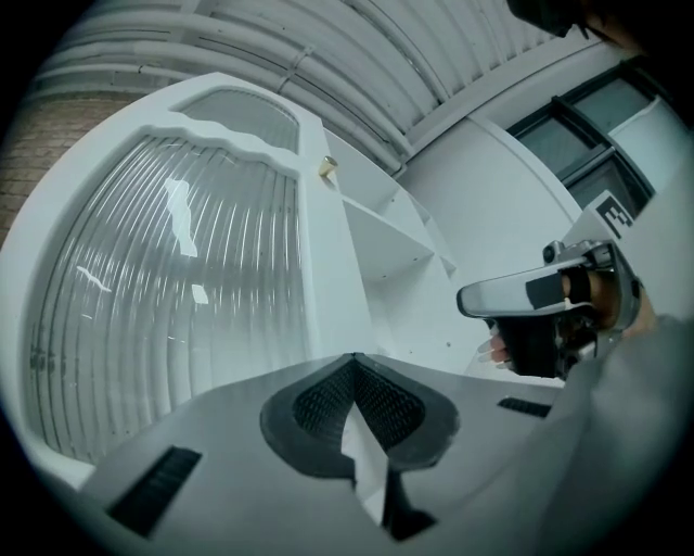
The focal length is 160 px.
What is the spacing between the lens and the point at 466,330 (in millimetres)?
375

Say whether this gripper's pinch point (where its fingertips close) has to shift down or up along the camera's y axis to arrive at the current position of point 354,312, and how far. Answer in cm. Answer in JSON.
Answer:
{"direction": "up", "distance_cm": 2.3}

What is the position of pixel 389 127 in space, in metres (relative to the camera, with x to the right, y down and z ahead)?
(0.252, -0.929, 0.801)

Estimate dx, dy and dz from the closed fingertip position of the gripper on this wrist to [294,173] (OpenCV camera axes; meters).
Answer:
(-0.069, -0.167, 0.049)

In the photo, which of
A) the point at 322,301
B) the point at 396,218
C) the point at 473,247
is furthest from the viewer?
the point at 473,247

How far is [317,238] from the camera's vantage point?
0.472ft

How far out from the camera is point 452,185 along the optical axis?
0.97m

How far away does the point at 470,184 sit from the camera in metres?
0.88

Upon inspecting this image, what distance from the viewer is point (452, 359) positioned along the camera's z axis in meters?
0.38

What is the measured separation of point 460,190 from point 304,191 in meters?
1.23

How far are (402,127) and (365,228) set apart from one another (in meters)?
1.52

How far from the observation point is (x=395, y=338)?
52.5 centimetres

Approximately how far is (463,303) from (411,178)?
1.49 metres

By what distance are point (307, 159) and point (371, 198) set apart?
481 millimetres

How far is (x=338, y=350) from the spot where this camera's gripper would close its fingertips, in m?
0.02

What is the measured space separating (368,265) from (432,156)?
4.345ft

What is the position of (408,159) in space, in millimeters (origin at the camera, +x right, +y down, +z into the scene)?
(453, -902, 1066)

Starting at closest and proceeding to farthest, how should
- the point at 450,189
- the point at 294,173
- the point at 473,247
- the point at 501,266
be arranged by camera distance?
the point at 294,173, the point at 501,266, the point at 473,247, the point at 450,189

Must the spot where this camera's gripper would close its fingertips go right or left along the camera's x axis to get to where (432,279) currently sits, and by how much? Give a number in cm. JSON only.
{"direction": "right", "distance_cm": 24.1}

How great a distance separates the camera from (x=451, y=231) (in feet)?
3.17

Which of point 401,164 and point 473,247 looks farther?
point 401,164

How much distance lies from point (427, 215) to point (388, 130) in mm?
629

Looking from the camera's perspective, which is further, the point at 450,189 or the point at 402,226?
the point at 450,189

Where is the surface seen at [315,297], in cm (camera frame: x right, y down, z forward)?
(-2.7, 1.7, 12.6)

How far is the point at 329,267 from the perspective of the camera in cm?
14.0

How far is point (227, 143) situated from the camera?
4.57 inches

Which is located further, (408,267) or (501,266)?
(501,266)
